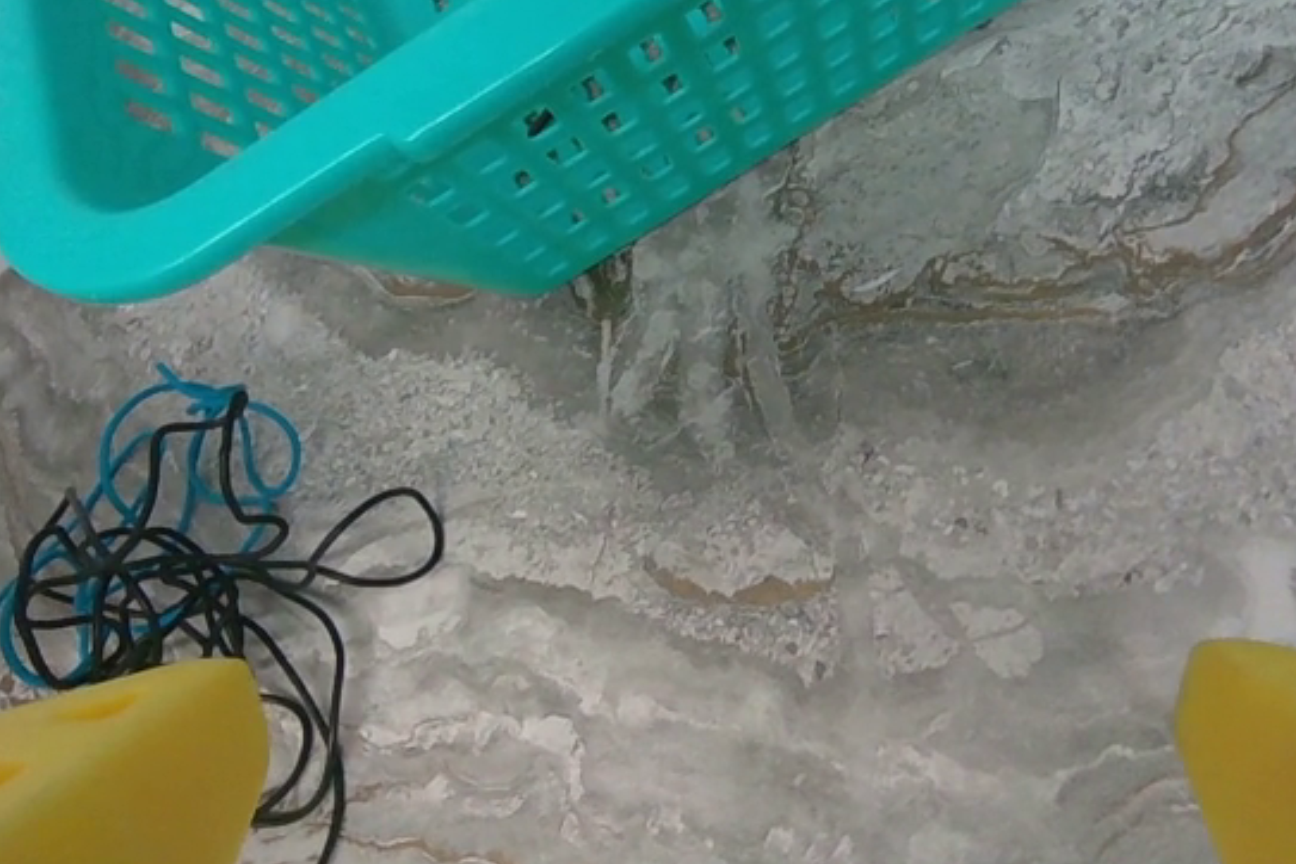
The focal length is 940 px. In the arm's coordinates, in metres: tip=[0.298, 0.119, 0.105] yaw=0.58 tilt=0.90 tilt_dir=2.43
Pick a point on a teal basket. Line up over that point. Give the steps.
Teal basket: at (247, 36)
Going straight down, the gripper lands at: (884, 713)
Error right in the image ≈ -0.113 m
Error up in the image ≈ 0.139 m
Image right, in the arm's axes = (cos(yaw), sin(yaw)) = (cos(0.58), sin(0.58)) = (0.836, 0.548)
Image up, in the arm's axes = (-sin(yaw), cos(yaw)) = (-0.548, 0.836)
Move = error right * image right + error up * image up = -0.113 * (0.836, 0.548) + 0.139 * (-0.548, 0.836) = (-0.171, 0.054) m
Goal = tip + move = (0.298, 0.119) + (-0.171, 0.054) = (0.127, 0.173) m
Length of the move = sqrt((-0.171)^2 + 0.054^2) = 0.179 m
Lined up already (within 0.02 m)? 0.179 >= 0.02, so no
